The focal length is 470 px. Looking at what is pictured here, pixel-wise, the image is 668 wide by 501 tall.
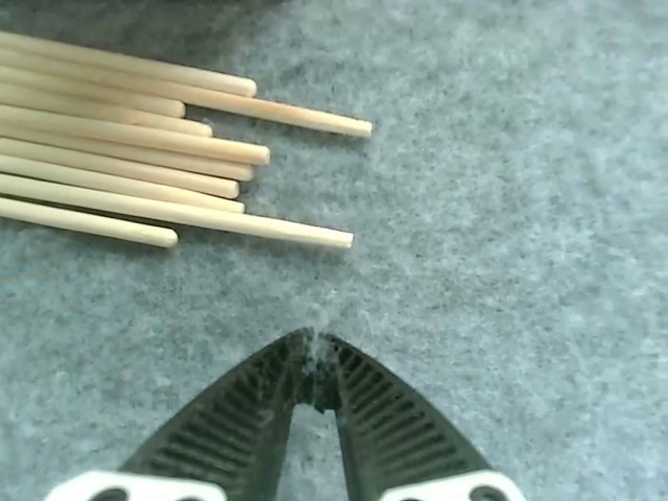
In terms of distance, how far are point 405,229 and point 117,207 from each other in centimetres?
8.7

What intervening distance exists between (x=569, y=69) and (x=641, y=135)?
30 mm

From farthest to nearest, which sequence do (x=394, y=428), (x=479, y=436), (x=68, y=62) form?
(x=68, y=62), (x=479, y=436), (x=394, y=428)

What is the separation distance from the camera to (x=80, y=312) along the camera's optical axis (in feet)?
0.469

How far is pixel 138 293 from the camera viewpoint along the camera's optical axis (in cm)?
14.3

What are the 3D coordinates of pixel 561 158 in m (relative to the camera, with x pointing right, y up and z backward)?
(0.065, 0.028, -0.143)

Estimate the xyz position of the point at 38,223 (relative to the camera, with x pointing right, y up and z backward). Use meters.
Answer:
(-0.097, 0.009, -0.148)

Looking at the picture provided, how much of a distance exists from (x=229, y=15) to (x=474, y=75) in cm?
8.3

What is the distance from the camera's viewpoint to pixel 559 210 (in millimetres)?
141

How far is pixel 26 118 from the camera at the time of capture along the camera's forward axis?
146 millimetres

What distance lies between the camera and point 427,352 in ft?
0.445

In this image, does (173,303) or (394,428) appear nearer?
(394,428)

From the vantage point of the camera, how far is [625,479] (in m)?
0.128

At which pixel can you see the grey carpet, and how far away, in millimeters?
(502, 208), 142 millimeters

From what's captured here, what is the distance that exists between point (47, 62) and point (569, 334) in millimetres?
182

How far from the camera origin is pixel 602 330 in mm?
134

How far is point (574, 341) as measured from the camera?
0.134m

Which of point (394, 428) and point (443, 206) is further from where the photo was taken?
point (443, 206)
